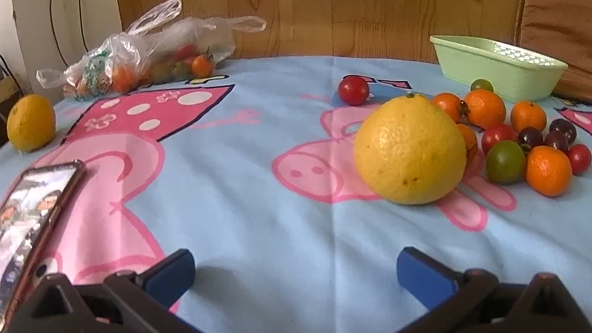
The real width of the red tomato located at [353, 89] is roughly 3 centimeters.
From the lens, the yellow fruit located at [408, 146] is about 16 centimeters away.
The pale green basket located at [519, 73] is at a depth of 29 centimeters.
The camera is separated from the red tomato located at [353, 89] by 29 centimeters.
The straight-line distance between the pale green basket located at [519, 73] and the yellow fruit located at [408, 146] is 26 centimeters.
